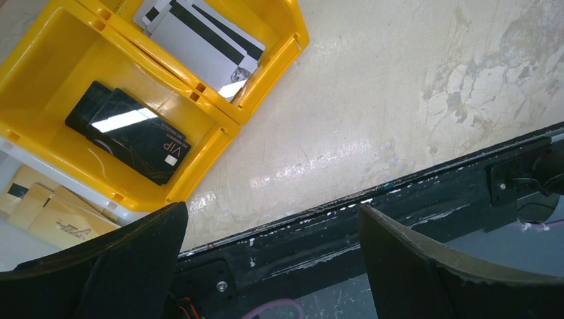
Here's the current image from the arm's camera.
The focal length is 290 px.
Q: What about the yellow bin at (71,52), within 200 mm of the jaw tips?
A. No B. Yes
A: A
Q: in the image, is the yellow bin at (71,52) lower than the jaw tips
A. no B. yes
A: A
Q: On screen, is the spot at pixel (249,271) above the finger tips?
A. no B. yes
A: A
